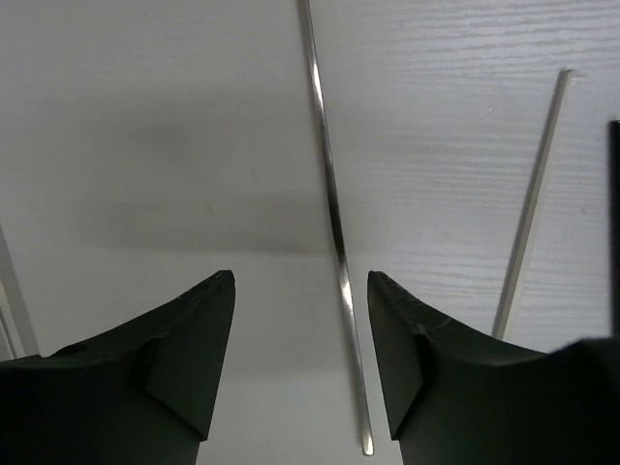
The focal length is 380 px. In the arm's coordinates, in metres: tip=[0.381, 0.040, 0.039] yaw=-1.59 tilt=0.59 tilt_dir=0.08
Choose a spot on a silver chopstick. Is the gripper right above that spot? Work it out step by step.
Silver chopstick: pixel (333, 223)
Going straight down, the gripper lands at: (303, 256)
Gap right in the picture ~ 0.014 m
Gap up in the picture ~ 0.016 m
Picture right, in the arm's axes = (cos(yaw), sin(yaw)) = (cos(-1.59), sin(-1.59)) = (-0.019, -1.000)
Picture up, in the arm's axes = (-sin(yaw), cos(yaw)) = (1.000, -0.019)
Move = gap right * picture right + gap up * picture up = 0.014 * (-0.019, -1.000) + 0.016 * (1.000, -0.019) = (0.016, -0.014) m
Target = tip + move = (0.381, 0.040) + (0.016, -0.014) = (0.397, 0.026) m
Distance to move = sqrt(0.016**2 + (-0.014)**2) = 0.021 m
Lined up (within 0.02 m)? 0.021 >= 0.02, so no
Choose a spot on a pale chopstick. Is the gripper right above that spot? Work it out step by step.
Pale chopstick: pixel (528, 223)
Going straight down, the gripper lands at: (303, 256)
Gap right in the picture ~ 0.098 m
Gap up in the picture ~ 0.017 m
Picture right, in the arm's axes = (cos(yaw), sin(yaw)) = (cos(-1.59), sin(-1.59)) = (-0.019, -1.000)
Picture up, in the arm's axes = (-sin(yaw), cos(yaw)) = (1.000, -0.019)
Move = gap right * picture right + gap up * picture up = 0.098 * (-0.019, -1.000) + 0.017 * (1.000, -0.019) = (0.015, -0.098) m
Target = tip + move = (0.381, 0.040) + (0.015, -0.098) = (0.396, -0.058) m
Distance to move = sqrt(0.015**2 + (-0.098)**2) = 0.099 m
Lined up (within 0.02 m)? 0.099 >= 0.02, so no
